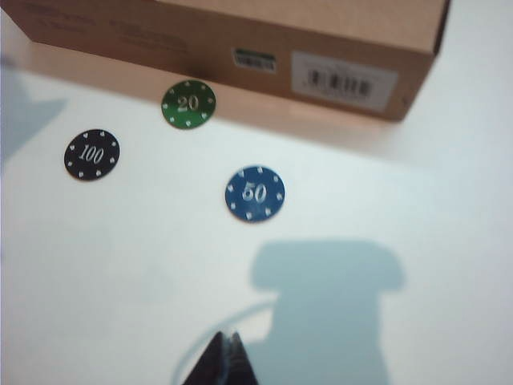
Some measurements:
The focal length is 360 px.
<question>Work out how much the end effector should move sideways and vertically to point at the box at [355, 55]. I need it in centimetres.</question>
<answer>Right: 5.6 cm / up: 4.2 cm</answer>
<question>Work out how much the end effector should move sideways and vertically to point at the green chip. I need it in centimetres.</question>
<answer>Left: 4.6 cm / up: 0.1 cm</answer>
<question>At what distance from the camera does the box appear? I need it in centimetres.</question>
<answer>Approx. 19.4 cm</answer>
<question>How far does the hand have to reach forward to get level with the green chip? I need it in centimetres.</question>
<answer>Approx. 19.1 cm</answer>
